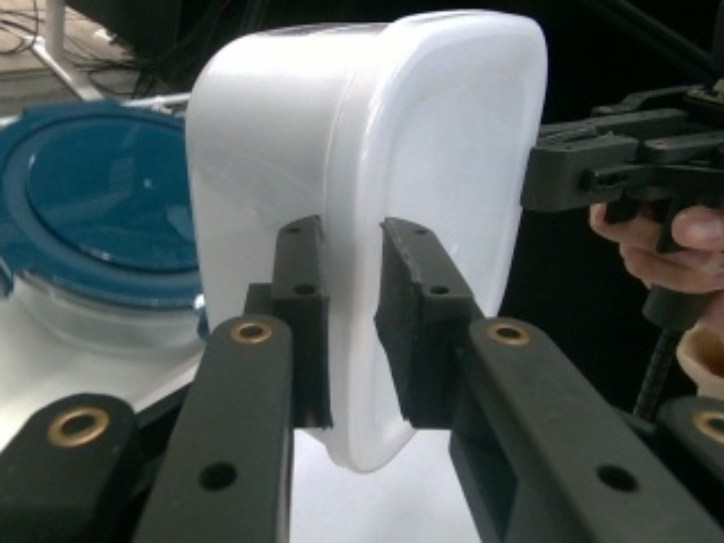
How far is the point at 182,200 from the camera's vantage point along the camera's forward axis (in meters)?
0.249

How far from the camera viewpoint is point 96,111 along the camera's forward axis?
26.3 centimetres

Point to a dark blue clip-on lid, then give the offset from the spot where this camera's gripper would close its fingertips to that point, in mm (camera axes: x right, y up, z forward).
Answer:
[93,222], offset (-116, 17, 104)

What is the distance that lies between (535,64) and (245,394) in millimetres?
171

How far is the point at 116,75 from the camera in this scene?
162.5cm

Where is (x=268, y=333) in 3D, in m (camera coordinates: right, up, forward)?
(-0.014, -0.010, 0.074)

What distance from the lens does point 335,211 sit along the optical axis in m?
0.113

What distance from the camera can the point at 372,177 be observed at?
0.111 m

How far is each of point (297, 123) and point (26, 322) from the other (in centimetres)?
20.0

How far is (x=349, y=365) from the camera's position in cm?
12.3

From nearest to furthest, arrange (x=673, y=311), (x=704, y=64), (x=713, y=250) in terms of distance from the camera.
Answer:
(x=713, y=250) → (x=673, y=311) → (x=704, y=64)

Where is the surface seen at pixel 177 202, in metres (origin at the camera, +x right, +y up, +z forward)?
(-0.096, 0.036, 0.247)

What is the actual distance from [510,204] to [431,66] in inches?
3.76

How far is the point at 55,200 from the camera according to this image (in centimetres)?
21.0

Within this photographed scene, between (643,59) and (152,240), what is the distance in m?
1.116

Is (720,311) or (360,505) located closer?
(720,311)

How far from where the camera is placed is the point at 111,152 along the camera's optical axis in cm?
24.9

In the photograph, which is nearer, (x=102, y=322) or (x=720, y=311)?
(x=102, y=322)
